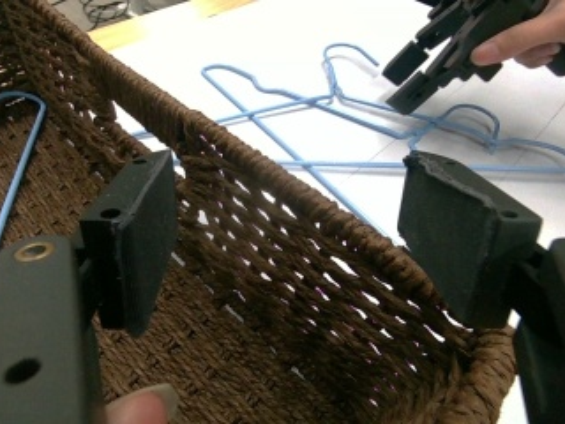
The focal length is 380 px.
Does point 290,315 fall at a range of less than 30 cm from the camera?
yes
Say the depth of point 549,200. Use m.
0.325
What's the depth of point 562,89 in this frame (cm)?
44.6
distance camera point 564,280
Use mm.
67
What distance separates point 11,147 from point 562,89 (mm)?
561
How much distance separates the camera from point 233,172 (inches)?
6.5
